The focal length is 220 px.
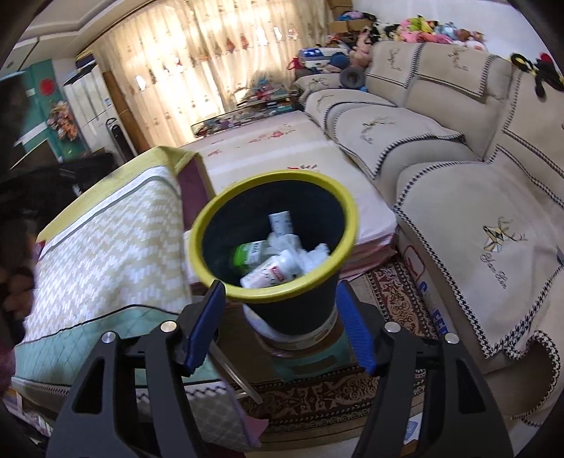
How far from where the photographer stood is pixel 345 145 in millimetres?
1128

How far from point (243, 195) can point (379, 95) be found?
5.786 ft

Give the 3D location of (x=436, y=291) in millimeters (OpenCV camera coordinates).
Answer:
(559, 216, 605)

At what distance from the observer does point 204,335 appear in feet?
0.247

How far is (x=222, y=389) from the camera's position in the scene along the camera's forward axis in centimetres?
15.2

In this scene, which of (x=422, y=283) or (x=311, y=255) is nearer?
(x=311, y=255)

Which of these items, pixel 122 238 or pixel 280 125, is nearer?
pixel 122 238

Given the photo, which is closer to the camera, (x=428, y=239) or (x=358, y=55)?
(x=428, y=239)

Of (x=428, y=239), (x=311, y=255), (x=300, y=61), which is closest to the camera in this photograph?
(x=311, y=255)

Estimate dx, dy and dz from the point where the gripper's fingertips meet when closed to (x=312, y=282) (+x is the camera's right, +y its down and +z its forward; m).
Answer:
(0.031, 0.015, 0.081)

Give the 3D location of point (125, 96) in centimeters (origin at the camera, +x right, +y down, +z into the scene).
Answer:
(-208.4, -181.9, 193.7)

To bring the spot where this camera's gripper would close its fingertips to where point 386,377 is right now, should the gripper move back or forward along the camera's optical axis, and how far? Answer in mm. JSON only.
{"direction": "back", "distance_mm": 79}

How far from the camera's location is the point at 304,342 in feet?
1.443

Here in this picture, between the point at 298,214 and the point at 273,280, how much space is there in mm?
135

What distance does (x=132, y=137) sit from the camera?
2.159m

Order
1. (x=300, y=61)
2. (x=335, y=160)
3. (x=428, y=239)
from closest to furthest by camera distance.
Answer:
(x=428, y=239) < (x=335, y=160) < (x=300, y=61)

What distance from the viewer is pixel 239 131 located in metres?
2.096

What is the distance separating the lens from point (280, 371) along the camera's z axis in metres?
0.578

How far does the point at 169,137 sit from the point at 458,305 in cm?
327.7

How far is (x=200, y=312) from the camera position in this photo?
0.271ft

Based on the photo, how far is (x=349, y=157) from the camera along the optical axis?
4.123 ft

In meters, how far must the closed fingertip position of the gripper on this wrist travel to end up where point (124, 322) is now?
0.171

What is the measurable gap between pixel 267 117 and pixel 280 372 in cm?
239.5

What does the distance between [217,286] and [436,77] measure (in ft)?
5.078

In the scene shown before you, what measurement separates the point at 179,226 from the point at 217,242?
0.074 meters

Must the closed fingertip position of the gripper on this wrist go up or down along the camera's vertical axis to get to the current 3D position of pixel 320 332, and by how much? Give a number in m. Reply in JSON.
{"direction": "down", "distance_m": 0.182}

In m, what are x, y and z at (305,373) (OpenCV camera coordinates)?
(0.084, 0.474, 0.607)
